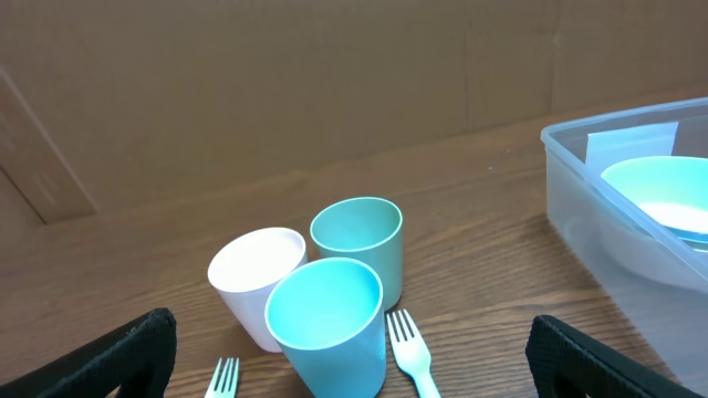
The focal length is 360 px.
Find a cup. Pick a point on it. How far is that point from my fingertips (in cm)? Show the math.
Where the fingertips would meet: pixel (351, 327), depth ≈ 9.5 cm
Cup: pixel (261, 255), depth ≈ 30.3 cm
Ahead = object depth - fingertip depth = 30.3 - 9.5 = 20.8 cm
Right of the fingertips ≈ -7.8 cm
Down from the fingertips ≈ 1.3 cm
Distance = √(ahead² + right² + down²) = √(20.8² + (-7.8)² + 1.3²) = 22.3 cm
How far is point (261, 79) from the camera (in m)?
0.537
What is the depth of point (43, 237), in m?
0.582
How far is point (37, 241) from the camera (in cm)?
57.4
